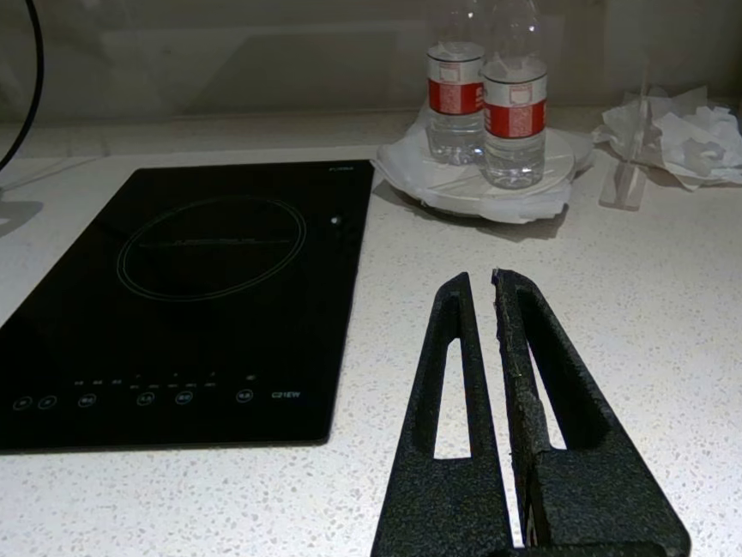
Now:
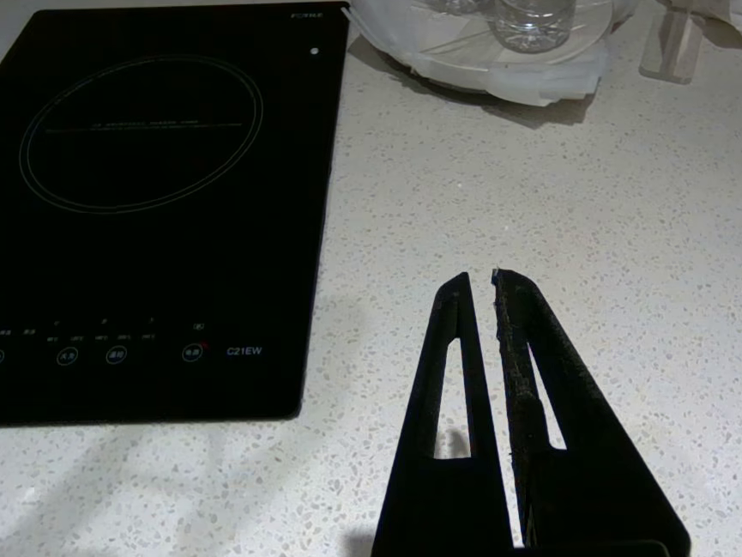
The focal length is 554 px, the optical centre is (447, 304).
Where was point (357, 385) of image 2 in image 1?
[375, 420]
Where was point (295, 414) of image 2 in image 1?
[324, 440]
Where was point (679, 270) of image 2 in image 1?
[633, 338]
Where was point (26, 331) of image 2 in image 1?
[114, 381]
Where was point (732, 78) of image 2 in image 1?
[671, 207]
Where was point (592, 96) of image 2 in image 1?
[561, 218]
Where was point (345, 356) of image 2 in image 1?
[366, 399]
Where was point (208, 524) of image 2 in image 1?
[251, 522]
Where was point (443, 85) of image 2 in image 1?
[446, 212]
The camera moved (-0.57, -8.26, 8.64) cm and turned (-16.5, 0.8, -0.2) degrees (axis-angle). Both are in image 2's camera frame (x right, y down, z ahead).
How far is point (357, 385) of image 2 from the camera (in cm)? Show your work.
Match in image 1: (375, 420)
Lens distortion: small
Without the rotation = (375, 420) rotated by (16.5, -0.8, 0.2) degrees = (368, 259)
Parallax in y = 259 - 385 = -126 px
Pixels from centre = 259 - 304 = -45 px
Depth = (focal length × move down - pixels from centre × move ahead) / parallax = (554 × (-8.26) - (-45) × 8.64) / (-126) = (-4576.04 - (-388.8)) / (-126) = -4187.24 / (-126) = 33.2 cm
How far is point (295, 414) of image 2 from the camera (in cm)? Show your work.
Match in image 1: (324, 440)
Lens distortion: small
Without the rotation = (324, 440) rotated by (16.5, -0.8, 0.2) degrees = (319, 278)
Parallax in y = 278 - 414 = -136 px
Pixels from centre = 278 - 304 = -26 px
Depth = (focal length × move down - pixels from centre × move ahead) / parallax = (554 × (-8.26) - (-26) × 8.64) / (-136) = (-4576.04 - (-224.64)) / (-136) = -4351.4 / (-136) = 32.0 cm
